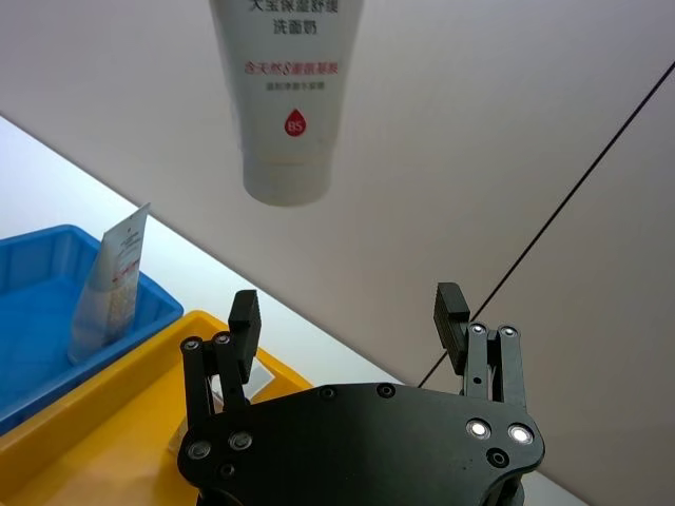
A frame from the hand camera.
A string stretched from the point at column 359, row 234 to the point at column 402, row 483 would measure 475mm.
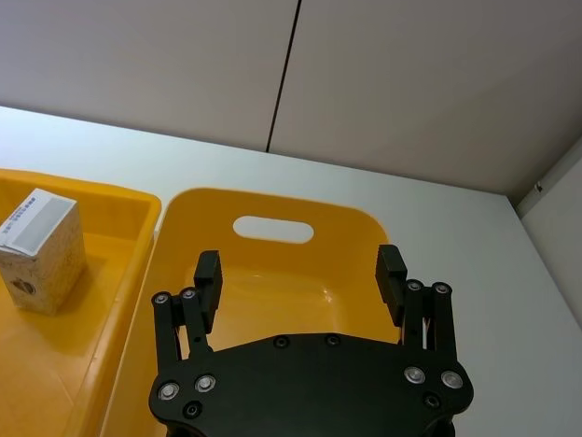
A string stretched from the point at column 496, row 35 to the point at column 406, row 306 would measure 442mm.
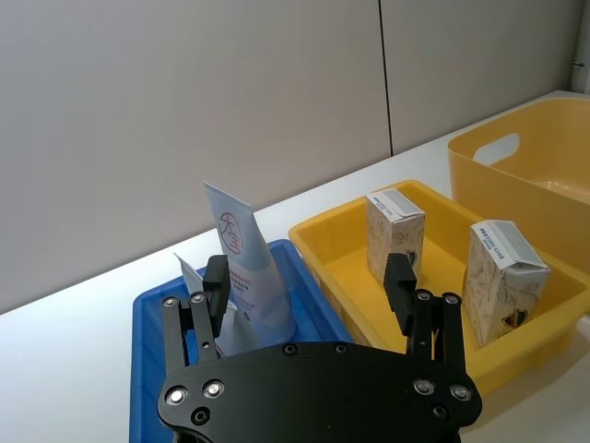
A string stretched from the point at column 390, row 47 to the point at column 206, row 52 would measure 322mm.
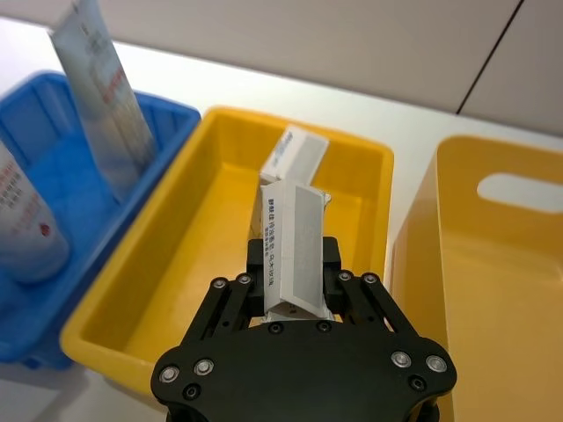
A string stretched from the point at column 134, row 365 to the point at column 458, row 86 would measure 484mm.
